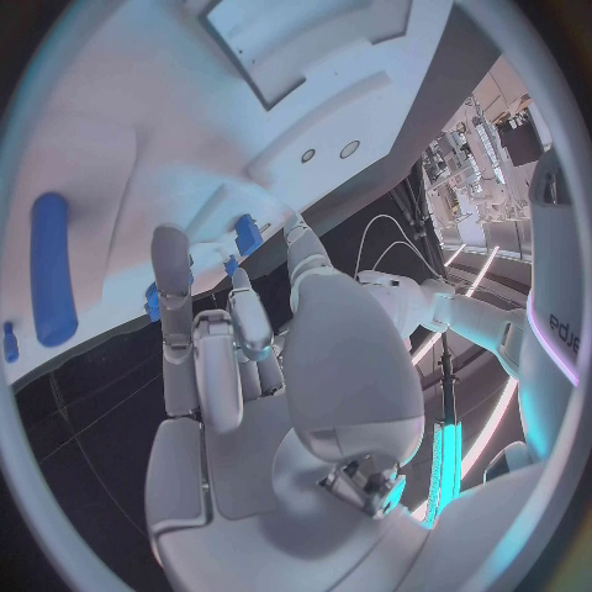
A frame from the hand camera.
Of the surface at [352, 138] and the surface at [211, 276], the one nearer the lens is the surface at [352, 138].
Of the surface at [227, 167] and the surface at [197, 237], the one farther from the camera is the surface at [197, 237].
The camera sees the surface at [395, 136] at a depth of 0.14 m.
